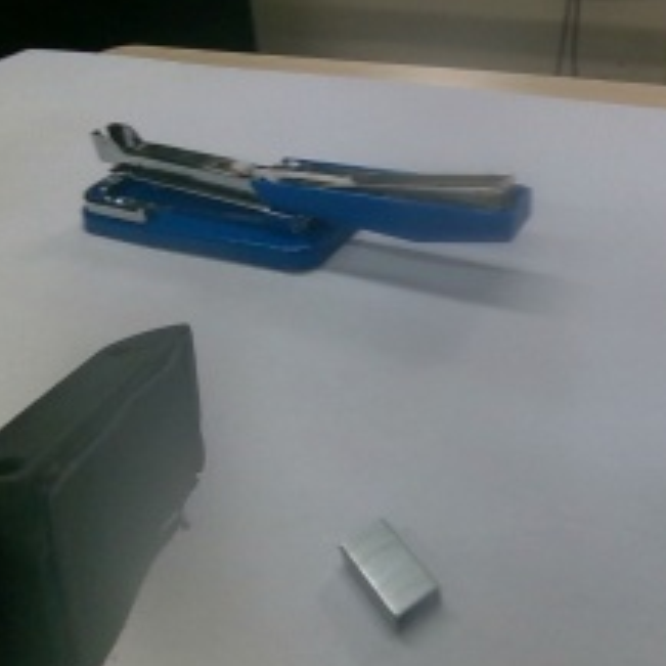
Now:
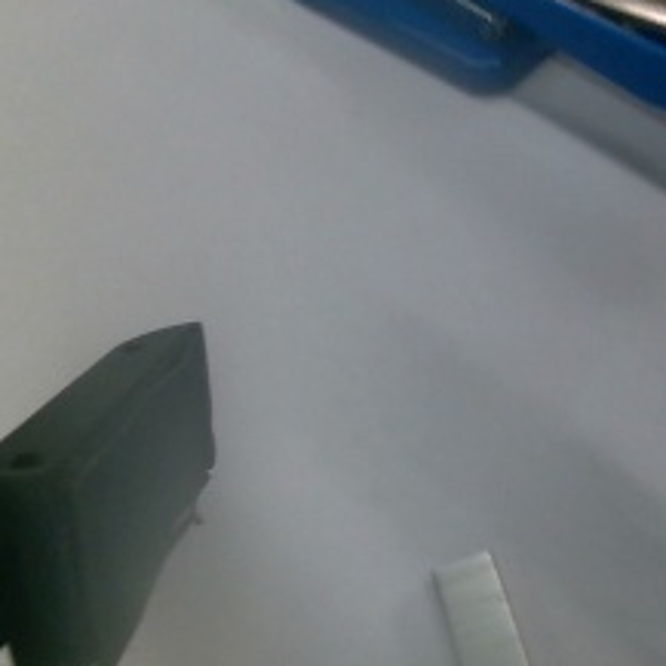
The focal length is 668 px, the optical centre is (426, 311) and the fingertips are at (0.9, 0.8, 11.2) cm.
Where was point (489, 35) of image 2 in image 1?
[298, 230]
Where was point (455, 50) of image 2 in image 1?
[273, 244]
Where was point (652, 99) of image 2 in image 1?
[416, 239]
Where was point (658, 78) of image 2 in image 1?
[415, 222]
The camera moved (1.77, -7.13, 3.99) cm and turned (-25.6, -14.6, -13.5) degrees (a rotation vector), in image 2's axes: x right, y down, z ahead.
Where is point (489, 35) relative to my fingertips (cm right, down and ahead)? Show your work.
In image 1: (298, 230)
Lens distortion: small
With the camera's turn undone = (298, 230) rotated by (25.6, 14.6, 13.5) degrees = (530, -123)
Shift in y = -123 - 35 = -158 px
Pixels from centre = -123 - 311 = -434 px
Depth = (focal length × move down - pixels from centre × move ahead) / shift = (668 × (-7.13) - (-434) × 3.99) / (-158) = (-4762.84 - (-1731.66)) / (-158) = -3031.18 / (-158) = 19.2 cm
Right of the camera = (x - centre x) × depth / focal length = (489 - 426) × 19.2 / 668 = 1.8 cm
Down from the camera = (y - centre y) × depth / focal length = (35 - 311) × 19.2 / 668 = -7.9 cm
From the fingertips = (right, down, depth) - fingertips = (1.8, -7.9, 19.2) - (0.9, 0.8, 11.2) = (0.9, -8.7, 8.0) cm
Between the fingers? no
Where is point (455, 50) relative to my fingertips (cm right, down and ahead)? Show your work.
In image 1: (273, 244)
Lens distortion: small
With the camera's turn undone = (273, 244) rotated by (25.6, 14.6, 13.5) degrees = (498, -108)
Shift in y = -108 - 50 = -158 px
Pixels from centre = -108 - 311 = -419 px
Depth = (focal length × move down - pixels from centre × move ahead) / shift = (668 × (-7.13) - (-419) × 3.99) / (-158) = (-4762.84 - (-1671.81)) / (-158) = -3091.03 / (-158) = 19.6 cm
Right of the camera = (x - centre x) × depth / focal length = (455 - 426) × 19.6 / 668 = 0.9 cm
Down from the camera = (y - centre y) × depth / focal length = (50 - 311) × 19.6 / 668 = -7.7 cm
From the fingertips = (right, down, depth) - fingertips = (0.9, -7.7, 19.6) - (0.9, 0.8, 11.2) = (0.0, -8.5, 8.4) cm
Between the fingers? no
